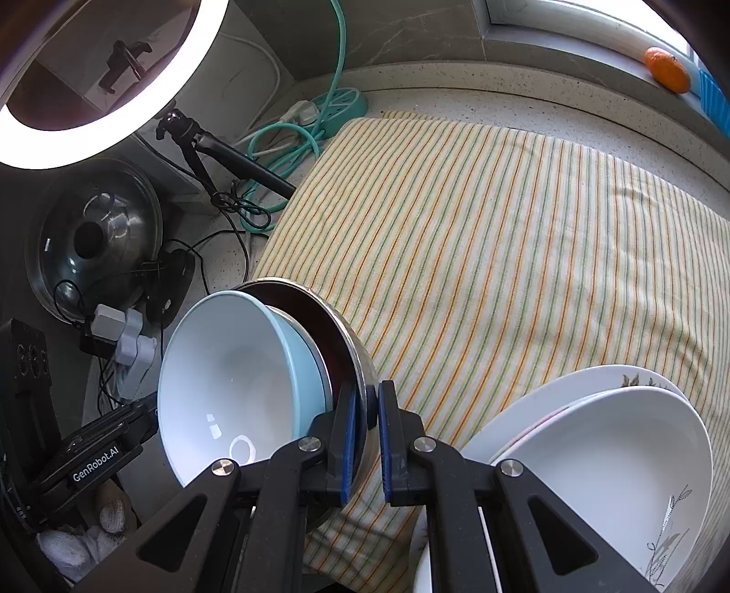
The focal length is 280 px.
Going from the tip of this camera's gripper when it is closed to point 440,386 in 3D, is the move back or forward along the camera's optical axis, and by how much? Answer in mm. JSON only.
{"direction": "forward", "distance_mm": 35}

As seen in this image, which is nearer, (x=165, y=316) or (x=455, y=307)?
(x=455, y=307)

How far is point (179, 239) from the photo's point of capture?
1.378ft

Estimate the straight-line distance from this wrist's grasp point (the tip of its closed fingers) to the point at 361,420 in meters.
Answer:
0.021

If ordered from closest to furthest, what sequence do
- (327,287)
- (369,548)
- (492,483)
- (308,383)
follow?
(492,483) < (308,383) < (369,548) < (327,287)

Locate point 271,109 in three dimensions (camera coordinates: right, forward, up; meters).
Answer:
(-0.169, 0.379, 0.367)

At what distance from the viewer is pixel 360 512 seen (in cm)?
15.4

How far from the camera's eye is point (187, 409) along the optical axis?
0.134m

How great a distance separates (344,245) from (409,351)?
0.101m

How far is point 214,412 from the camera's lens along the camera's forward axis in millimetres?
141

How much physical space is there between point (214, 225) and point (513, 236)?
16.03 inches

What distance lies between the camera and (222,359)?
144 mm

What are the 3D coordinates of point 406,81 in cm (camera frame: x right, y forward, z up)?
(6.1, 31.8, 36.1)

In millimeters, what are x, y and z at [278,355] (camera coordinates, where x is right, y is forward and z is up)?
(-46, 140, -20)

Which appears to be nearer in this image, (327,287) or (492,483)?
(492,483)

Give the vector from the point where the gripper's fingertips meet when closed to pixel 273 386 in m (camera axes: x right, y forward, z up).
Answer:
(-0.051, 0.013, -0.001)

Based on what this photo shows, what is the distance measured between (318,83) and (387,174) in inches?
13.43

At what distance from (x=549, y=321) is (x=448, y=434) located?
0.303ft

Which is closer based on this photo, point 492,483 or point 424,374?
point 492,483

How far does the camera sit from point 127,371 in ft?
1.057

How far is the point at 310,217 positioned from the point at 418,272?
12.1 centimetres

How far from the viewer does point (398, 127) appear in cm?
25.4

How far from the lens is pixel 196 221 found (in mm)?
412

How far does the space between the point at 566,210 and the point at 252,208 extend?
30.5 centimetres

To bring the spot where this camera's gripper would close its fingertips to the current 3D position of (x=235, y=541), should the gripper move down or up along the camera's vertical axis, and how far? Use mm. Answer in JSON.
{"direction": "down", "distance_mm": 22}

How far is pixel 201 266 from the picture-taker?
34.4cm

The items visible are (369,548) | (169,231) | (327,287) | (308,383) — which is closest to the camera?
(308,383)
